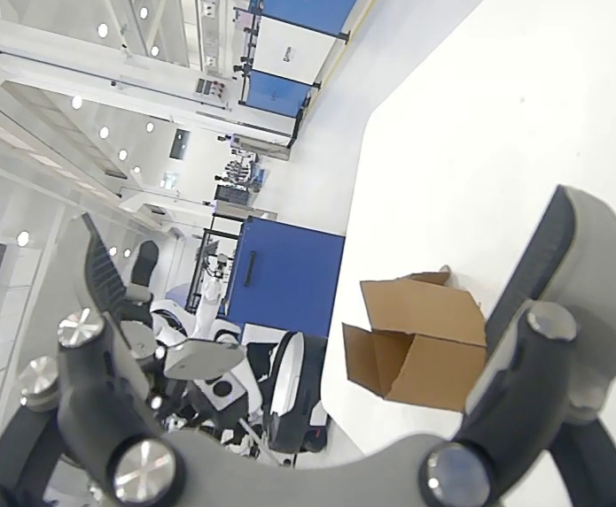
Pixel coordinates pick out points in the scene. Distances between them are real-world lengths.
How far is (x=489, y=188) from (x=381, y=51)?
11.546 ft

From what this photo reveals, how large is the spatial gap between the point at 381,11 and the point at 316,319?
3.409 m

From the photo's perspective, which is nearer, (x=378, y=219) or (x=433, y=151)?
(x=433, y=151)

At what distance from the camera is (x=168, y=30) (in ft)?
19.731

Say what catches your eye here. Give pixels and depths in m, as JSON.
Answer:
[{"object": "brown carton", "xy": [418, 335], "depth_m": 0.376}]

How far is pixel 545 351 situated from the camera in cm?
7.2

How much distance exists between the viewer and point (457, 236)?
481mm

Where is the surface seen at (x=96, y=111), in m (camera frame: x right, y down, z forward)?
(-3.117, -2.114, 5.997)

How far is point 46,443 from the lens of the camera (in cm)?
8.1

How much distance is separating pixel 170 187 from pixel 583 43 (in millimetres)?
6518

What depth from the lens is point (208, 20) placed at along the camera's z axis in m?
5.662

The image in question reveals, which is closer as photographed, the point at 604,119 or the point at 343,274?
the point at 604,119

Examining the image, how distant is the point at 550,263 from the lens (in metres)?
0.083

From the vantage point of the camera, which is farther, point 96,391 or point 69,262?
point 69,262

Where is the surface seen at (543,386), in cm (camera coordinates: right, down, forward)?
(3.7, 2.0, 7.0)

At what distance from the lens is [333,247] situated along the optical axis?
1.766 meters

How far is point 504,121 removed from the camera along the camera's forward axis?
0.435 metres

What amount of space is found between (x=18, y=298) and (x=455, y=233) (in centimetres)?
690.8
